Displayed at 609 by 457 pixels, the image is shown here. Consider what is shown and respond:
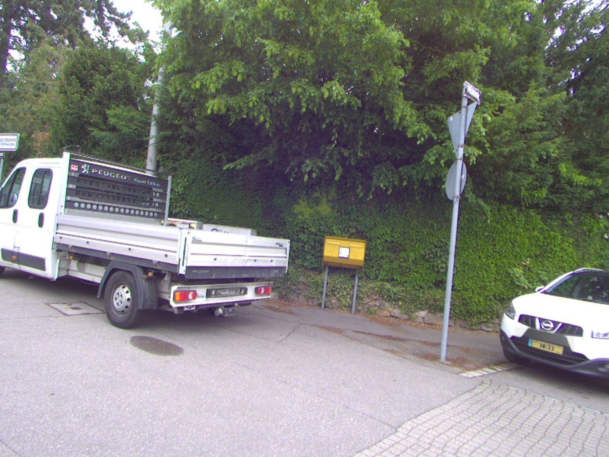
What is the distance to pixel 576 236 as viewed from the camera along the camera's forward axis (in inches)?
372

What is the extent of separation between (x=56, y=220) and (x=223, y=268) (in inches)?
112

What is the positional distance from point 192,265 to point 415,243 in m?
5.41

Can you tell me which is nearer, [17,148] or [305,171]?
[305,171]

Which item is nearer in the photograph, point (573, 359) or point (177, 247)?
point (177, 247)

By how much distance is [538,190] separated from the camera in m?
9.14

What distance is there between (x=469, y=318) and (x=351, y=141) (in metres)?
4.41

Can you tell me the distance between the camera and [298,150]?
8.09m

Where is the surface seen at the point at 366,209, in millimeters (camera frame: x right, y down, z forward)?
(1314, -389, 8957)

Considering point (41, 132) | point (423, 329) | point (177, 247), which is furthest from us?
point (41, 132)

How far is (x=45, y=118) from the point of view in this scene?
12.0 meters

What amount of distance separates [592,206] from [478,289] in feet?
10.7

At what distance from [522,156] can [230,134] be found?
5.69 m

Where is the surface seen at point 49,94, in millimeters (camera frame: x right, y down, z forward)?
(-7599, -3854, 12672)

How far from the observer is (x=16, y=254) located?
22.7 feet

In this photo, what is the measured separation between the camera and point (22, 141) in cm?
1330

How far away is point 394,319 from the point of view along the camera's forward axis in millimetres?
9015

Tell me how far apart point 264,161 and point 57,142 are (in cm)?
705

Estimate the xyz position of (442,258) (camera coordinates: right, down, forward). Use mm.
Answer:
(2861, 605, 8808)

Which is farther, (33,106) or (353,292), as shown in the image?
(33,106)

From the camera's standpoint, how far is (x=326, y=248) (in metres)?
8.68

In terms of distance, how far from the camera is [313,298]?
918 centimetres

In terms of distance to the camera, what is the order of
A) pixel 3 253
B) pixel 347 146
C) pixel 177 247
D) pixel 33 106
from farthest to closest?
pixel 33 106, pixel 347 146, pixel 3 253, pixel 177 247
